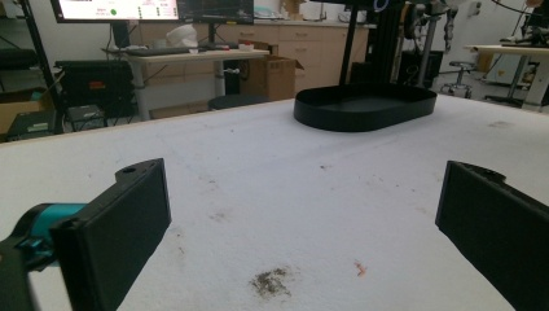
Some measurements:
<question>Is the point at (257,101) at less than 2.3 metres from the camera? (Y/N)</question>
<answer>Y</answer>
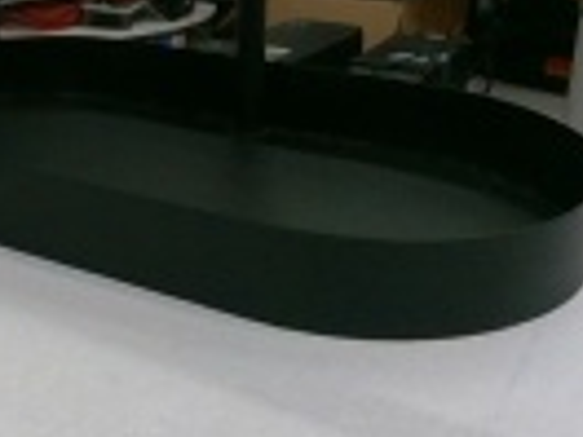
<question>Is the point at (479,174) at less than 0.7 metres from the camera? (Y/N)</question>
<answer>Y</answer>
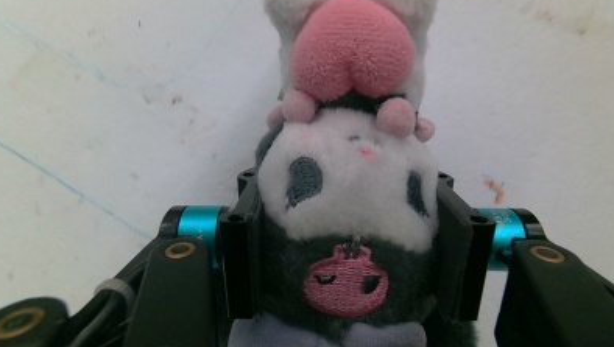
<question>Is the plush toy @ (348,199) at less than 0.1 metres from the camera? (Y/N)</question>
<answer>Y</answer>
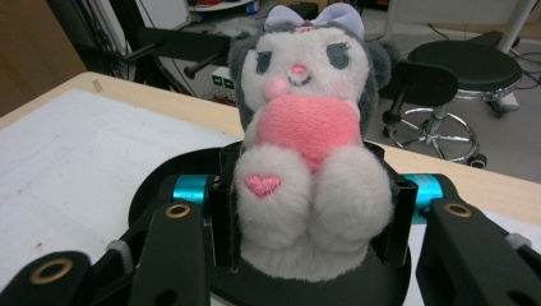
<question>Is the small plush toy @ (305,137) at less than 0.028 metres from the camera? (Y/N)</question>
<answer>N</answer>
